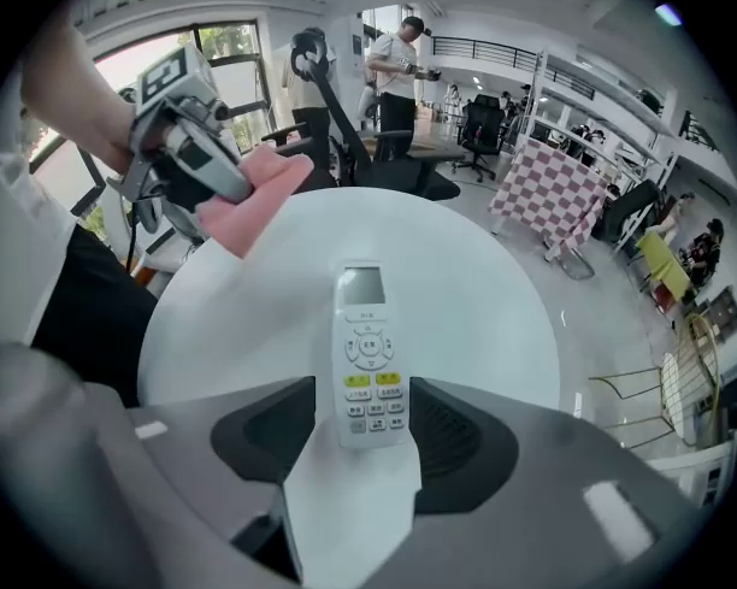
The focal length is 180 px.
Is a remote in the frame? Answer: yes
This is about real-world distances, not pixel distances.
What distance is there between the spot at pixel column 454, row 207 and the spot at pixel column 217, row 335? Answer: 183.1 cm
Determine whether the spot at pixel column 305, row 166 or the spot at pixel column 335, row 351 is closer to the camera. Answer: the spot at pixel column 335, row 351
